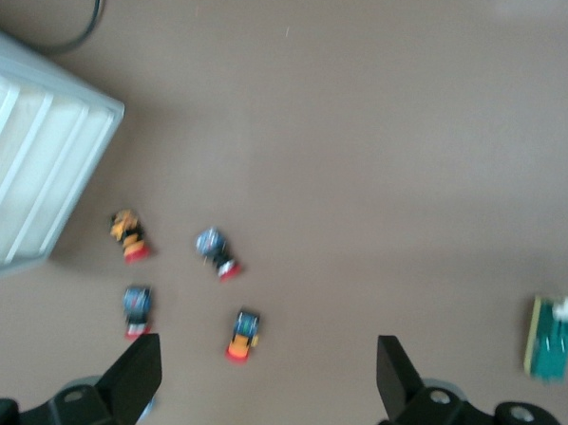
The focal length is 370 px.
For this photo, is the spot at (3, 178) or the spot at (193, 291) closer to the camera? the spot at (3, 178)
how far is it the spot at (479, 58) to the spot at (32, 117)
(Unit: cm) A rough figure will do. 60 centimeters
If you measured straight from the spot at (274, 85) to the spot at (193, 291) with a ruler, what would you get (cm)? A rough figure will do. 35 centimeters
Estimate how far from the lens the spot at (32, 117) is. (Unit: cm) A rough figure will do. 42 centimeters
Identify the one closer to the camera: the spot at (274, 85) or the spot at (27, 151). the spot at (27, 151)
